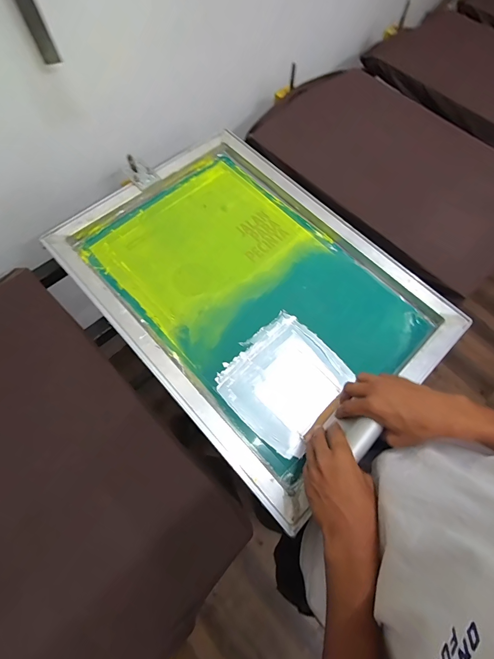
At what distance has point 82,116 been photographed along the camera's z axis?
0.762m

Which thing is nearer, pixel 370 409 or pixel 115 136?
pixel 370 409

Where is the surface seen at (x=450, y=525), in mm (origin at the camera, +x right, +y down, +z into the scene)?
(159, 152, 257)

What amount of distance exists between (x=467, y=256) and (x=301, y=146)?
0.527 metres

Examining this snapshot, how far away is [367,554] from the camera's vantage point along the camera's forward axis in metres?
0.329

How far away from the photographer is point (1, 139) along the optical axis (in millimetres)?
685

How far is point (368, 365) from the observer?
572 mm

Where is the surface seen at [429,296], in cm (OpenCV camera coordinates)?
(34.2, -6.2, 60.3)

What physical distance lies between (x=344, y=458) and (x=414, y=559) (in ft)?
0.399

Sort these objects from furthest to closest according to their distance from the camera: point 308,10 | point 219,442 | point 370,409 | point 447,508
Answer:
point 308,10
point 219,442
point 370,409
point 447,508

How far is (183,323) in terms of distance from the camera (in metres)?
0.597

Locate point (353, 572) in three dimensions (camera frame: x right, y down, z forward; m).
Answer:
(0.104, 0.235, 0.327)

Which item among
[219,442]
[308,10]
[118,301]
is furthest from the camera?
[308,10]

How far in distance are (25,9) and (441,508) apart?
0.816 metres

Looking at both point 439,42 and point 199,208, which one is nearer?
point 199,208

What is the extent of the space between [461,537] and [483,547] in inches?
0.82

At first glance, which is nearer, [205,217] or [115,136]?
[205,217]

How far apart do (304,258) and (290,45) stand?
2.873 feet

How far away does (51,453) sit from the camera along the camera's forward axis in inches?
21.31

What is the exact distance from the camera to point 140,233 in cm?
66.7

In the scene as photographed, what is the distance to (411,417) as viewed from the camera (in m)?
0.383

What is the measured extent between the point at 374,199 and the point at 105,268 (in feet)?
2.345

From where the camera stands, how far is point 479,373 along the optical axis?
4.784ft
